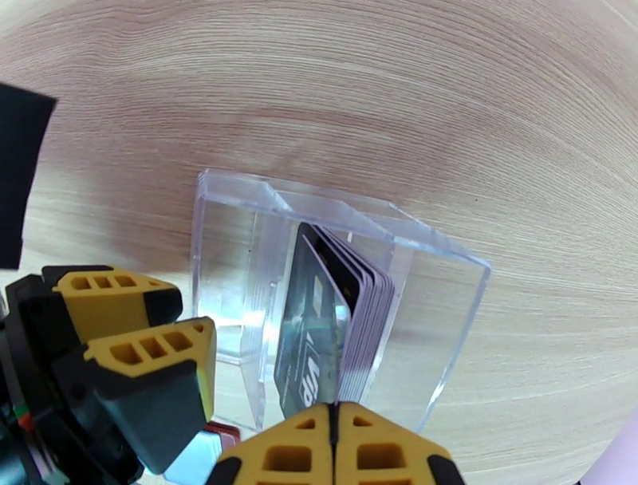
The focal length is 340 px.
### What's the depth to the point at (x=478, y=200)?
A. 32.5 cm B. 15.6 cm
B.

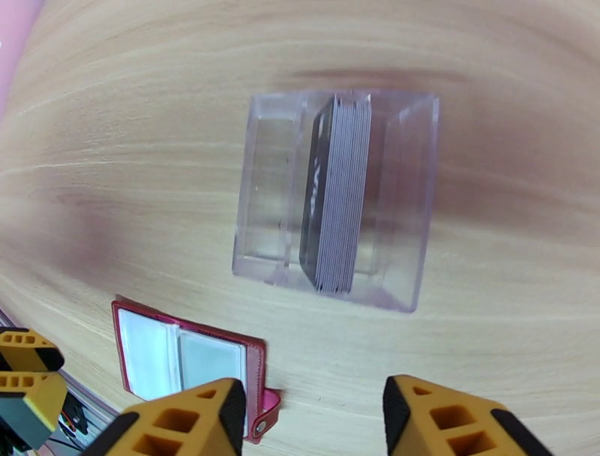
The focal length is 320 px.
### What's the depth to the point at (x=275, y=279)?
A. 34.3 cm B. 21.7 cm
B.

